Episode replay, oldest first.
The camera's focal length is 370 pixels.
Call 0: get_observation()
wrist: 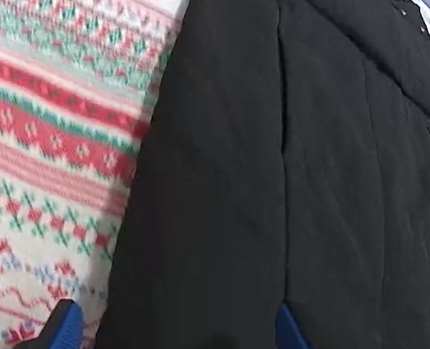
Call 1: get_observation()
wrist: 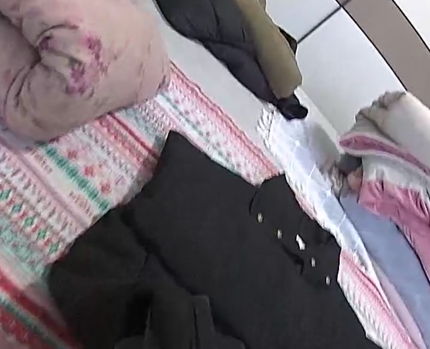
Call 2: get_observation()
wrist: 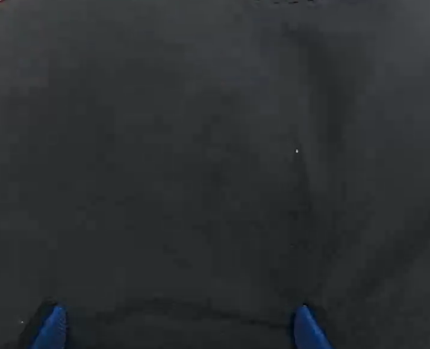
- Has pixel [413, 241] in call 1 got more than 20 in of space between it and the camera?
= yes
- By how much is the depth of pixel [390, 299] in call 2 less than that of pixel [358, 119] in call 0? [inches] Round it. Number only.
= 7
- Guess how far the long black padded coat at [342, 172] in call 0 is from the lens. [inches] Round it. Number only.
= 9
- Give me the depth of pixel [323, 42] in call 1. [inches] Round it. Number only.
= 84
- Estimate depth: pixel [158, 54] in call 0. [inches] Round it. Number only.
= 9
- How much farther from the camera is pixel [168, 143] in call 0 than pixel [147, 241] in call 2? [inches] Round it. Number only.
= 2
